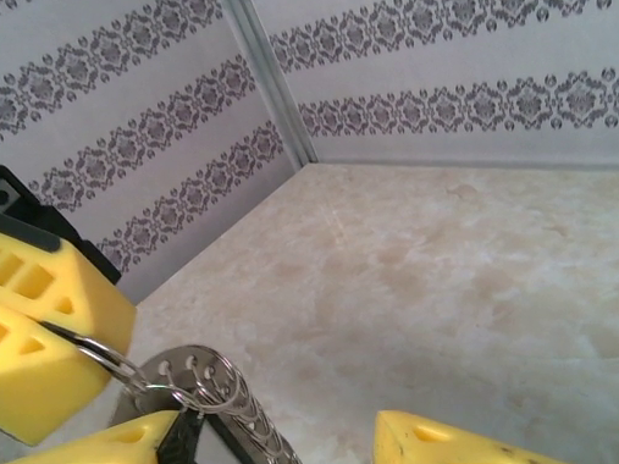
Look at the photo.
camera range to the spot at pixel column 391, row 160	85.3 centimeters.
camera-to-spot at pixel column 438, row 43 distance	66.5 centimeters.
the spot at pixel column 567, row 130 ↔ the spot at pixel column 509, row 228 distance	16.5 centimeters.
the spot at pixel column 567, row 130 z distance from camera	61.7 centimeters.
estimated depth of the spot at pixel column 571, row 255	48.5 centimeters.
viewer distance to the spot at pixel column 271, row 360	52.3 centimeters.
closest between the spot at pixel column 509, row 228 and the spot at pixel column 427, row 11	The spot at pixel column 509, row 228.
true distance the spot at pixel column 427, row 11 to the spot at pixel column 571, row 255	36.7 centimeters.
